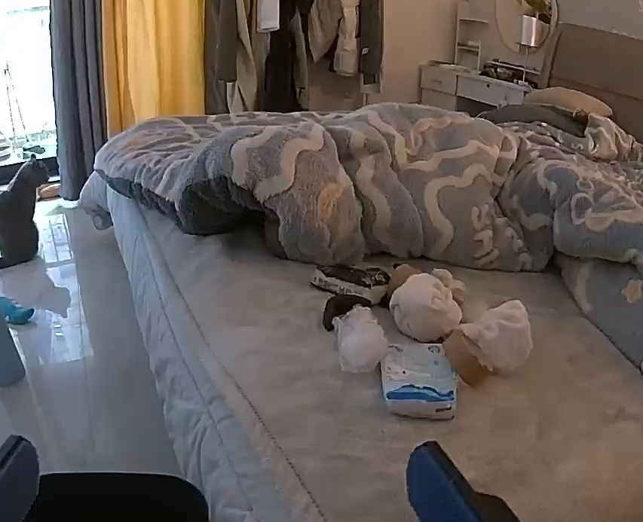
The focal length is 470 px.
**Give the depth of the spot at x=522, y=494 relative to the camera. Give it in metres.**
about 0.261 m

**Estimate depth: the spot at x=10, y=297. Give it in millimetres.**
about 1159 mm

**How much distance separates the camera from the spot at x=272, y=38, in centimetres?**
about 182.1 cm

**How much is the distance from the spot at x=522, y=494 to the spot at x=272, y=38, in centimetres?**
about 193.7 cm

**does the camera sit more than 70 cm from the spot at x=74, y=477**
no

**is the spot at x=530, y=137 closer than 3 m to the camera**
yes

